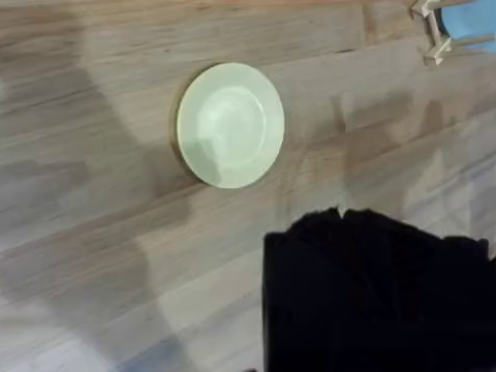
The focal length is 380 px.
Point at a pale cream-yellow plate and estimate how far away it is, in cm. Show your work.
Pixel: (230, 125)
Endpoints: (228, 62), (228, 188)
Apparent span = 188 − 62 = 126 px
True span ≈ 11.4 cm
Depth = focal length × true span ÷ apparent span = 380 × 11.4 ÷ 126 = 34.4 cm
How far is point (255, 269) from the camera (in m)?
0.41
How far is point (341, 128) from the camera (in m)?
0.44
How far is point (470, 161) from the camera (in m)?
0.63
